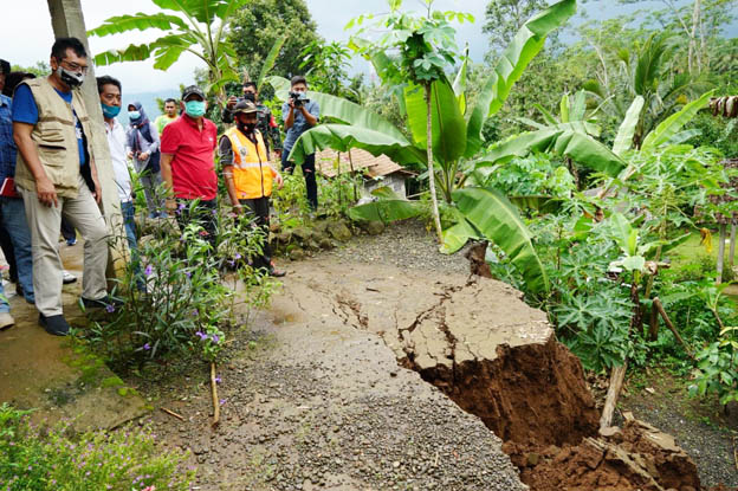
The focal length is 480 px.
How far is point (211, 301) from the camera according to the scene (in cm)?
334

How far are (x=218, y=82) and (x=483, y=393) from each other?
18.9ft

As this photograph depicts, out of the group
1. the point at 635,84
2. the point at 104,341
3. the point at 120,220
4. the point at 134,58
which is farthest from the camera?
the point at 635,84

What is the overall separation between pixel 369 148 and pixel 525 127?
15953 mm

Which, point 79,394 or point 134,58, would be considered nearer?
point 79,394

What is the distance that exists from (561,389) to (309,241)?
3246 mm

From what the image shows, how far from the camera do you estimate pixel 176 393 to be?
290 centimetres

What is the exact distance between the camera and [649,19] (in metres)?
33.8

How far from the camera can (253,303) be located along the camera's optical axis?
3686 mm

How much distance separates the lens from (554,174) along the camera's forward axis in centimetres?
755

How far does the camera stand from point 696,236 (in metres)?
17.3

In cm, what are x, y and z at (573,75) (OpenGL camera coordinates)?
(1194, 996, -2823)

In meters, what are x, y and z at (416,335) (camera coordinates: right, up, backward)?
(0.38, -0.71, -3.79)

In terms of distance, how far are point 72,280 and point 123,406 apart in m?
2.05

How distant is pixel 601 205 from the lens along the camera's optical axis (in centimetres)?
618

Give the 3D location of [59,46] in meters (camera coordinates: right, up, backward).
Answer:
(-1.94, 1.24, -3.02)

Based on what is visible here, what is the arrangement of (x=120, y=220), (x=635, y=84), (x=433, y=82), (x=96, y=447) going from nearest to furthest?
(x=96, y=447) < (x=120, y=220) < (x=433, y=82) < (x=635, y=84)

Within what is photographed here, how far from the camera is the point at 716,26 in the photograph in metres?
30.1

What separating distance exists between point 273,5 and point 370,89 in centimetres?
714

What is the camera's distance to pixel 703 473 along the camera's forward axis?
5105mm

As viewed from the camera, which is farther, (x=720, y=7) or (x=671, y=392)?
(x=720, y=7)

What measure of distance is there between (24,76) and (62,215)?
1682mm
